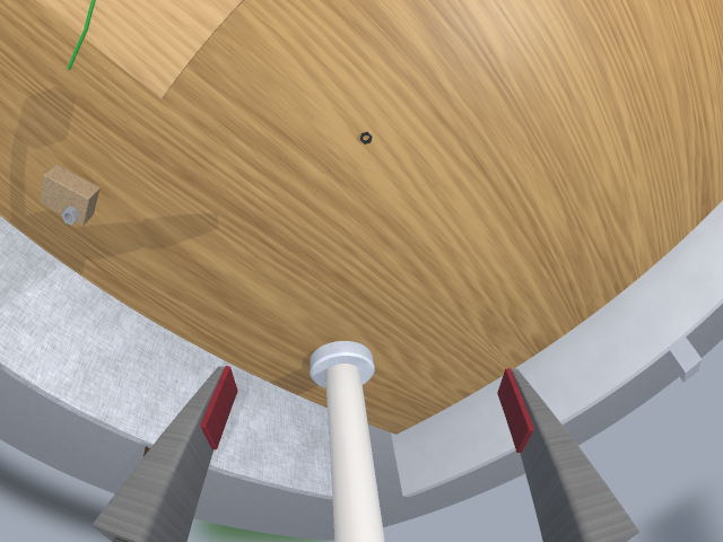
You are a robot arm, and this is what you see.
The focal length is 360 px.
Question: Depth to the box at (69,193), please. No need to be exact.
Answer: about 0.27m

Question: Check whether the distance from the camera to the spot at (293,155) is below 0.73m. Write 1 for yes and 0 for no.
Answer: 1

Question: The spot at (408,379) vs the spot at (54,93), which is nearer the lens?
Answer: the spot at (54,93)

Question: The spot at (529,286): how much farther than the spot at (42,148)? No need to be exact.
Answer: about 0.20m

Question: Would you say the nut at (366,141) sits under 0.59m away from the camera? Write 1 for yes and 0 for no.
Answer: 1

Question: The spot at (284,6) is how far from the camera? No need to be exact.
Answer: about 0.23m

Question: need distance the nut at (366,141) to the box at (69,193)
No need to be exact.
Answer: about 0.30m

Question: From this vantage point, how far off is the spot at (459,149)? No need to be exact.
Answer: about 0.33m

